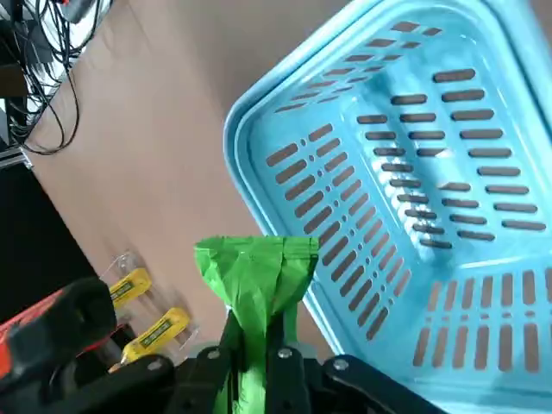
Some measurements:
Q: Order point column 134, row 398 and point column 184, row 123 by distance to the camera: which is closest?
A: point column 134, row 398
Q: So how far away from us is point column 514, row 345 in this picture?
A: about 0.282 m
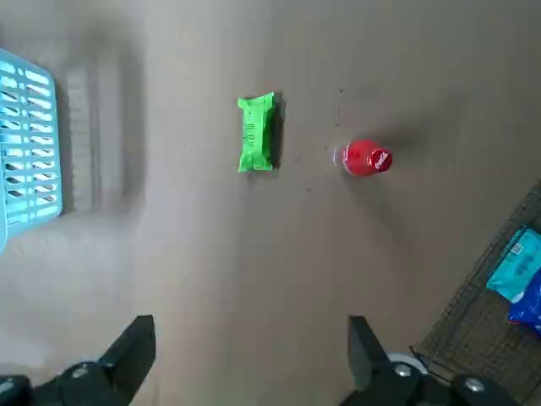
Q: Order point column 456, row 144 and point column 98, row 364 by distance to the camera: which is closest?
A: point column 98, row 364
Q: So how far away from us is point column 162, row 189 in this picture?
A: about 0.568 m
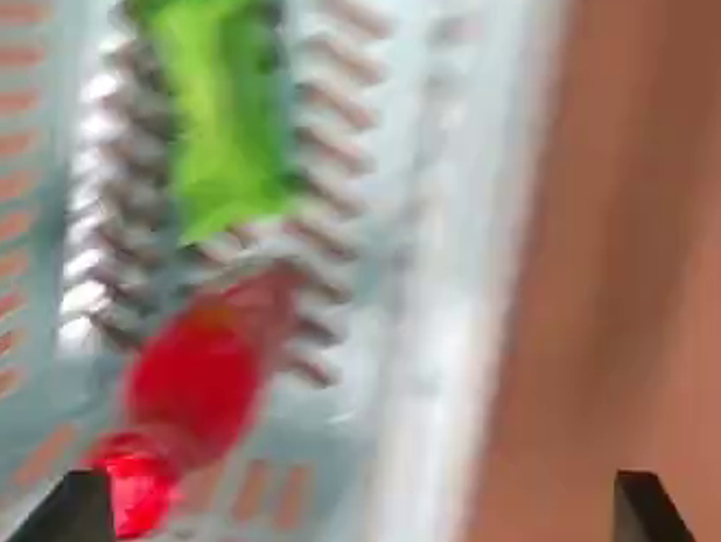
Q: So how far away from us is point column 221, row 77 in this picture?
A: about 0.365 m
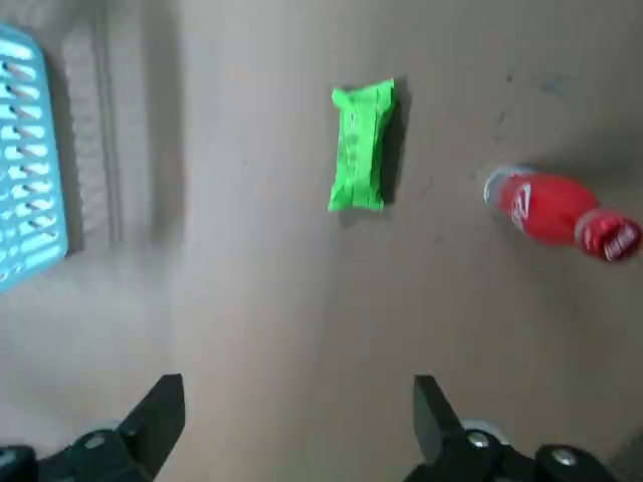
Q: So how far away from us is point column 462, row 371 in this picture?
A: about 0.457 m
